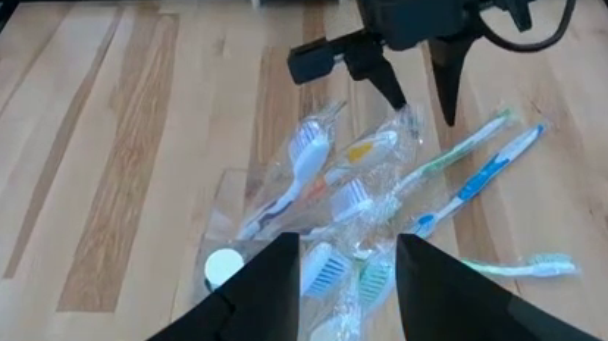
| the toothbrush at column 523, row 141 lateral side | Right |
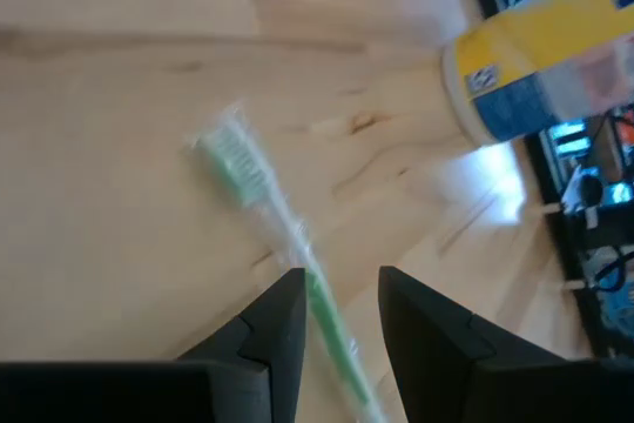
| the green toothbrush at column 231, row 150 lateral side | Left |
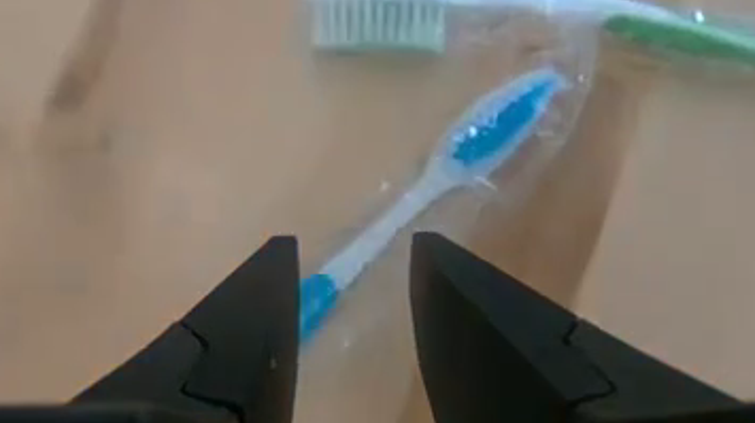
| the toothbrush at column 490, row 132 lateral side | Right |
